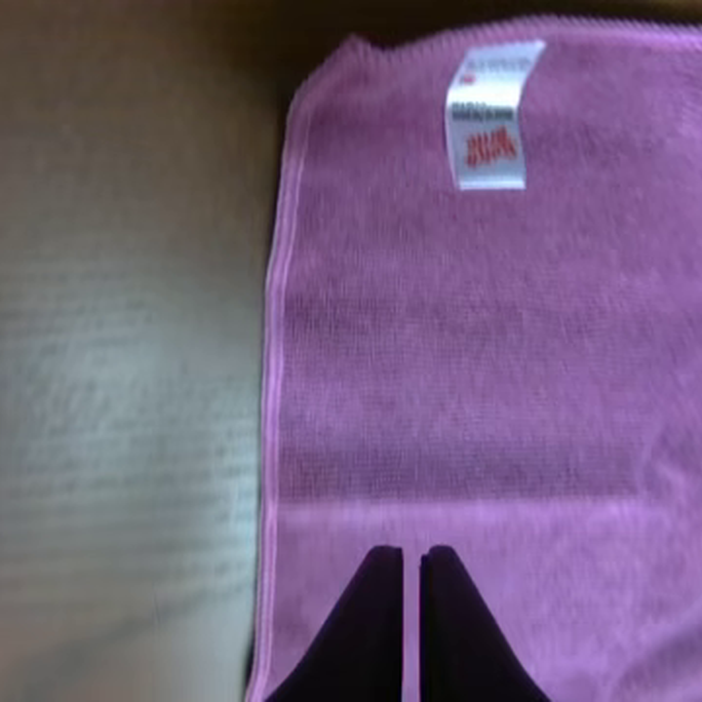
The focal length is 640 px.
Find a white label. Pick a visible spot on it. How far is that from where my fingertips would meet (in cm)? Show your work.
Where the fingertips would meet: pixel (400, 576), depth ≈ 9.5 cm
White label: pixel (486, 88), depth ≈ 15.6 cm
Forward = object depth - fingertip depth = 15.6 - 9.5 = 6.1 cm
Right of the fingertips ≈ 2.1 cm
Down from the fingertips ≈ -9.9 cm
Straight-line distance = √(forward² + right² + down²) = √(6.1² + 2.1² + (-9.9)²) = 11.8 cm
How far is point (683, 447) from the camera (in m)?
0.219
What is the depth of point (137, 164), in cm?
15.0
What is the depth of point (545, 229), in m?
0.175
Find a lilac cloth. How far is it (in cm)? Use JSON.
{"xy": [646, 377], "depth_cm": 20.5}
